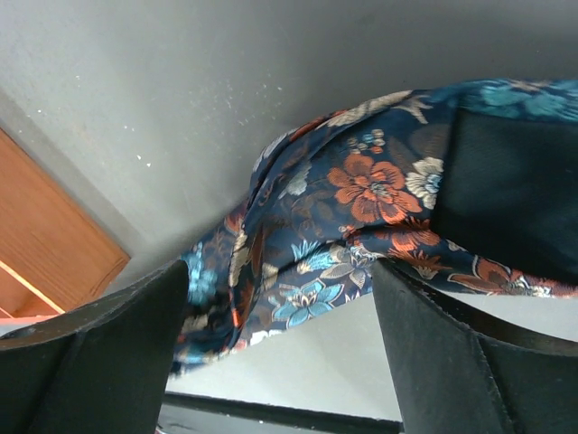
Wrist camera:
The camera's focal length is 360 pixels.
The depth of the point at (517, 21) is 0.080 m.
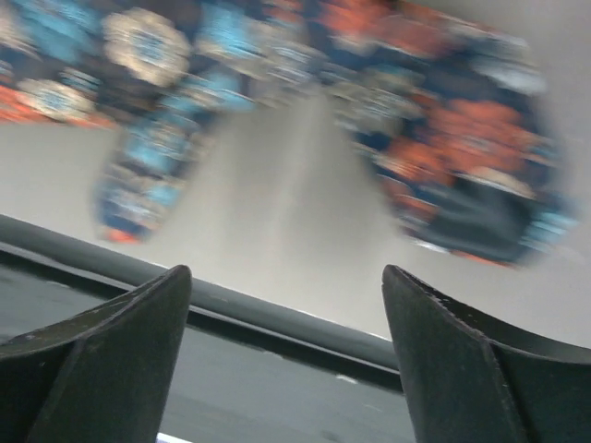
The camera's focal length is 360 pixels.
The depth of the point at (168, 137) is 0.184 m.
